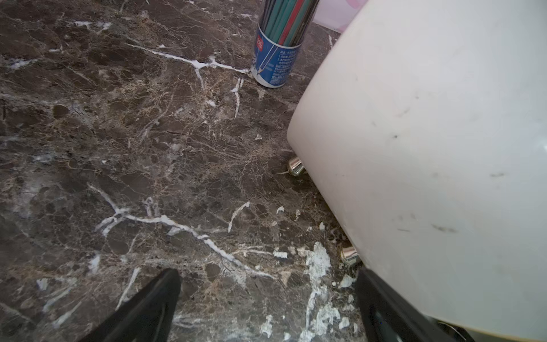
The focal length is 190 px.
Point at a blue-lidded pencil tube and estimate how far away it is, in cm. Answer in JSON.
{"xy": [275, 50], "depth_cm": 25.5}
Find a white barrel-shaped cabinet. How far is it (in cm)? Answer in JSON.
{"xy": [428, 148], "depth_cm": 9.7}
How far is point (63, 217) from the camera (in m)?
0.197
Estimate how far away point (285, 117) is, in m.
0.304
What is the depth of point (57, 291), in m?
0.178
